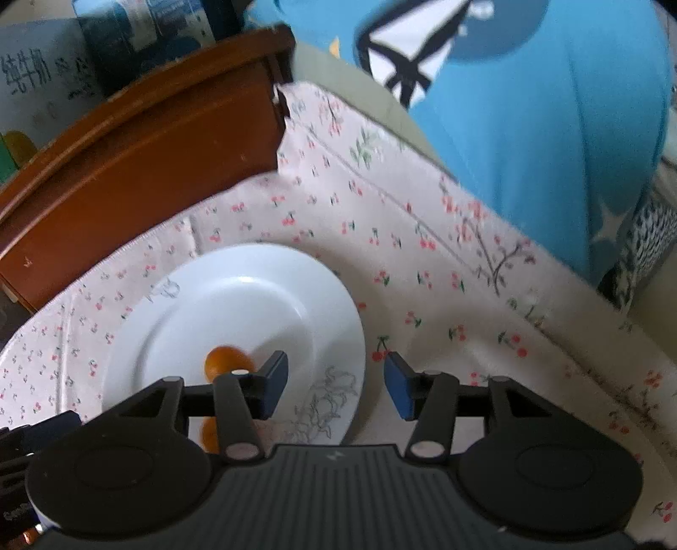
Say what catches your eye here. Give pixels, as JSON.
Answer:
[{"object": "grey carton", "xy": [38, 71]}]

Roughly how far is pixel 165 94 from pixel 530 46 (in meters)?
0.291

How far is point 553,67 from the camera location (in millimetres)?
61

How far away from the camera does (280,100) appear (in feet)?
0.967

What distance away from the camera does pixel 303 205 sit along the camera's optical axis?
0.295m

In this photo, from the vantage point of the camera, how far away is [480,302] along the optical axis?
0.156m

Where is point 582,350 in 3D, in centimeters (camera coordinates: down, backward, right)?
(3.1, -11.1, 11.5)

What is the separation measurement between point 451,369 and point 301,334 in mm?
96

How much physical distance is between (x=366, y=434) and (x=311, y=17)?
283 millimetres

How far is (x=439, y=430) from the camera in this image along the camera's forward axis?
6.4 cm

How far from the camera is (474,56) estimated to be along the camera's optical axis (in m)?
0.085

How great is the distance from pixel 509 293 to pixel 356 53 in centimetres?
15.9

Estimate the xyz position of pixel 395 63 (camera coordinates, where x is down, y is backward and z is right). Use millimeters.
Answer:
(-109, -126, 30)

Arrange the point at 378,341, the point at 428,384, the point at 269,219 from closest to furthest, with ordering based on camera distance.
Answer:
1. the point at 428,384
2. the point at 378,341
3. the point at 269,219

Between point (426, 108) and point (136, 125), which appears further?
point (136, 125)

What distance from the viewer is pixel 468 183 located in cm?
12.4

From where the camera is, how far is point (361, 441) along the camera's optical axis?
0.509 ft

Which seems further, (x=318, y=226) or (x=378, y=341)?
(x=318, y=226)
